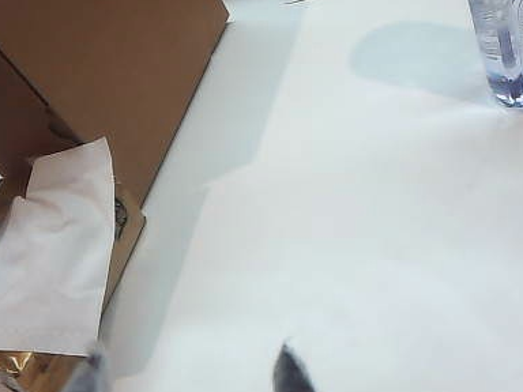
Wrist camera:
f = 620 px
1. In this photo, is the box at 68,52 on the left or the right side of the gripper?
left
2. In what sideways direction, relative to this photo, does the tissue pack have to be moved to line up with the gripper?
right
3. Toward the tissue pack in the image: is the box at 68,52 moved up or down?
down
